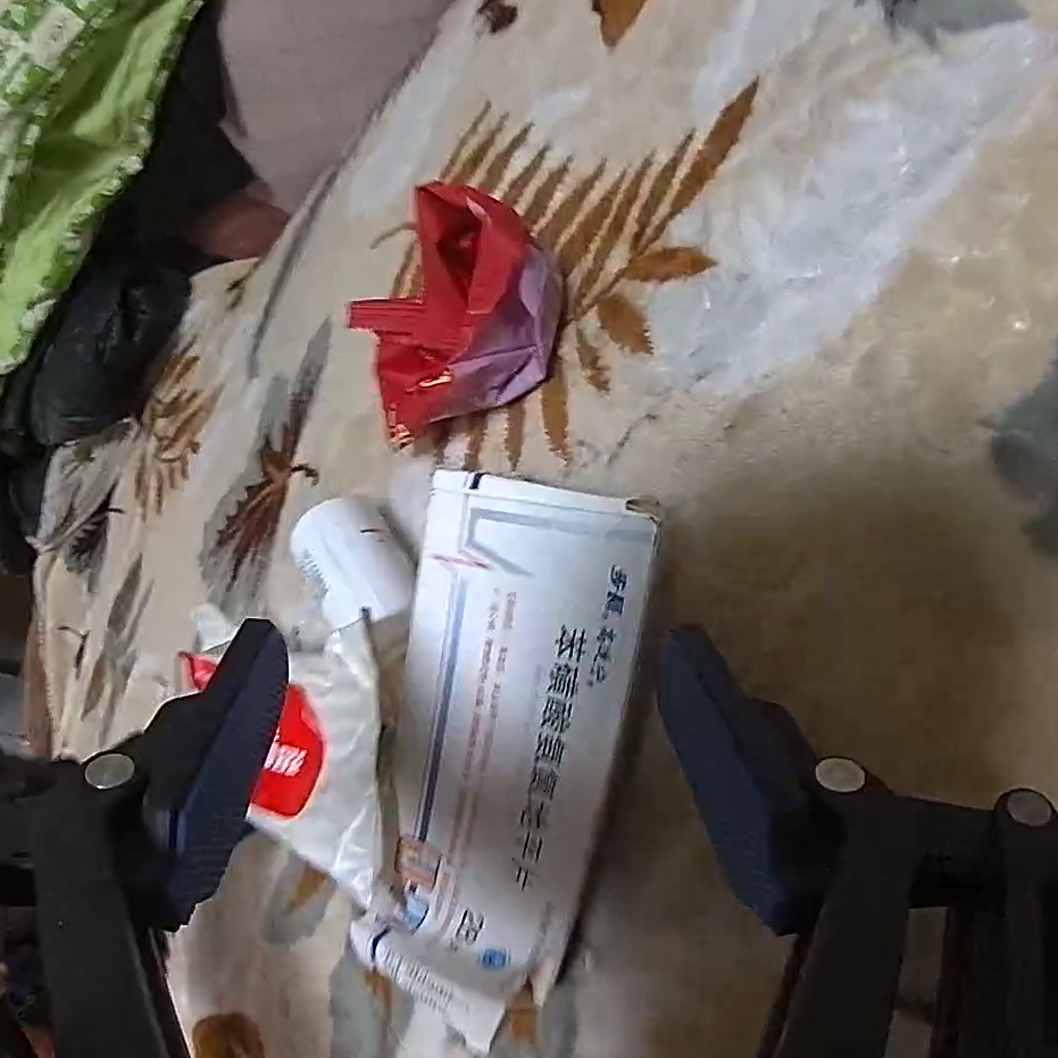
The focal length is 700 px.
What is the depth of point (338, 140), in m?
0.430
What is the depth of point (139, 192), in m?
0.459
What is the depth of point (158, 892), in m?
0.062
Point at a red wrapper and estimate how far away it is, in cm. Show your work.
Pixel: (469, 344)
Endpoints: (414, 192), (494, 405)
Apparent size = √((494 - 414)² + (405 - 192)²) = 228 px
True size ≈ 6.1 cm
Depth = focal length · true size / apparent size = 700 · 6.1 / 228 = 18.7 cm
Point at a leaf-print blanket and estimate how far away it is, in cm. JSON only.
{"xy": [931, 108], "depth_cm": 10.8}
